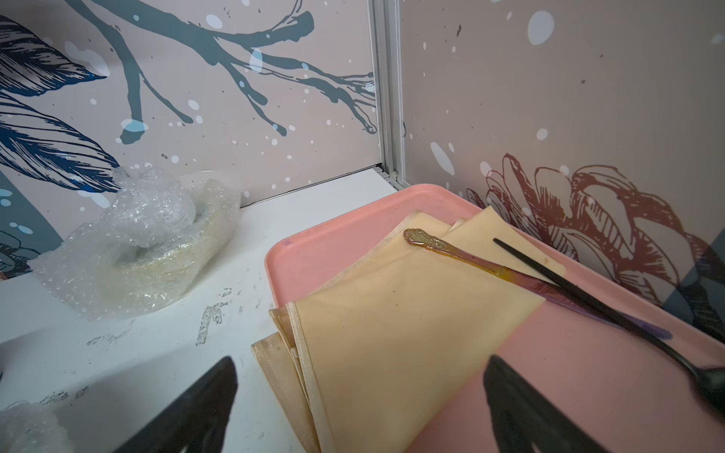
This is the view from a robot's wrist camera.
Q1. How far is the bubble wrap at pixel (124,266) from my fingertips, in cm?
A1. 26.9 centimeters

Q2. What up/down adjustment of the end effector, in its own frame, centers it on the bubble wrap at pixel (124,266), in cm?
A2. 5.4 centimeters down

